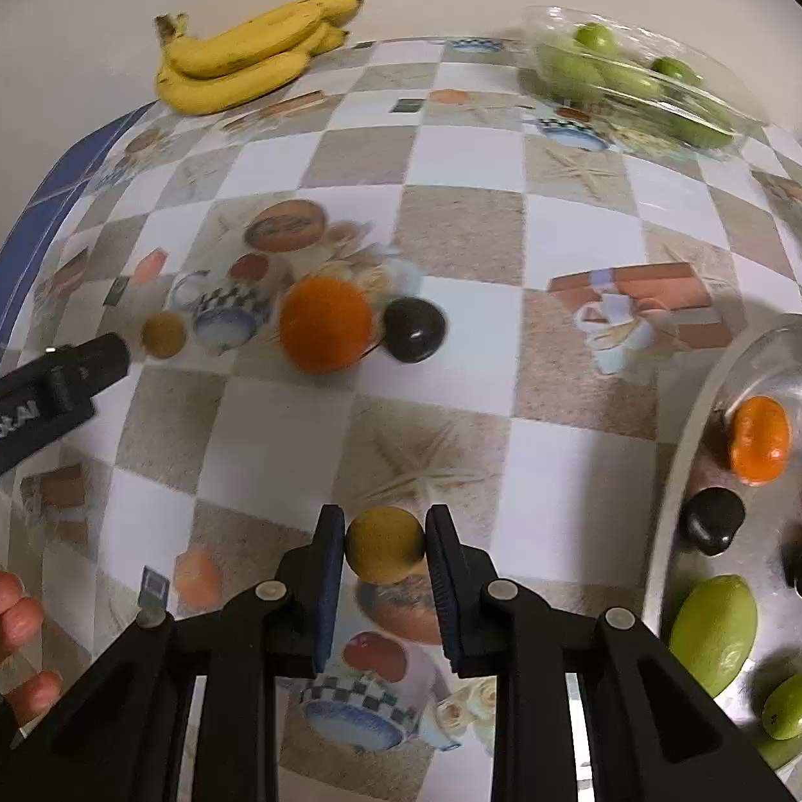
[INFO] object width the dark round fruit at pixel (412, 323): 25 mm
